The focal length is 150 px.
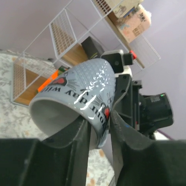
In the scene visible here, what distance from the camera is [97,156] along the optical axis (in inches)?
29.03

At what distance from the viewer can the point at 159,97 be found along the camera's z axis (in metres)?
0.308

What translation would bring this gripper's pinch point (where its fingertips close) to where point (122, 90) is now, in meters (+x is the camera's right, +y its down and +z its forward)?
(0.040, -0.023, 0.091)

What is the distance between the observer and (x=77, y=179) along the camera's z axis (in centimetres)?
7.6

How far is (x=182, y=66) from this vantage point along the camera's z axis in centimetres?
65.5

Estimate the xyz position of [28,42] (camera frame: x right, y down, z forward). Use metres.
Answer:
(-0.294, -0.231, 0.708)

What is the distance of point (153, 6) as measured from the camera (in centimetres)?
69.1

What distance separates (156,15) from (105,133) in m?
0.741

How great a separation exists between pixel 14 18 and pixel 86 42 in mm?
279

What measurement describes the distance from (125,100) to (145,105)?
0.081 meters

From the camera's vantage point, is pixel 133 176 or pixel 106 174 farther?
pixel 106 174

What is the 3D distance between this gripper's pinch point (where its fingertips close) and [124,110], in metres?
0.105

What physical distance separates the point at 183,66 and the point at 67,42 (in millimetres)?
520

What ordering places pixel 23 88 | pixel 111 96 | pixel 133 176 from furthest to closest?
pixel 23 88 → pixel 111 96 → pixel 133 176

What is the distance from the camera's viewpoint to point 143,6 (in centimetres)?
70.8

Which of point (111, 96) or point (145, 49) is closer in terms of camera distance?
point (111, 96)

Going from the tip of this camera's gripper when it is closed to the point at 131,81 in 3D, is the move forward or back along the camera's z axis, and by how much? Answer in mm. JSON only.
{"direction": "forward", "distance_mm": 118}

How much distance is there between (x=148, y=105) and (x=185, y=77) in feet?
1.533

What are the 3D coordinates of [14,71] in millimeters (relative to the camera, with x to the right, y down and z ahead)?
(-310, -85, 617)

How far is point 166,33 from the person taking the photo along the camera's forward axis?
0.674 m

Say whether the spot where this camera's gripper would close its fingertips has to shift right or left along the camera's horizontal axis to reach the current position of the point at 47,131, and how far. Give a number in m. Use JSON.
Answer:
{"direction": "left", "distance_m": 0.051}

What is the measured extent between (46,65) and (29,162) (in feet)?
2.829

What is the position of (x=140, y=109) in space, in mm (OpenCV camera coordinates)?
(99, 35, 310)

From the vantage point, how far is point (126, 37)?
562 mm

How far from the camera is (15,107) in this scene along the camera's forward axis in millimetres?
533

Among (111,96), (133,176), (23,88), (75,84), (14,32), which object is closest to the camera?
(133,176)

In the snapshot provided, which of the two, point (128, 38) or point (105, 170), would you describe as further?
point (105, 170)
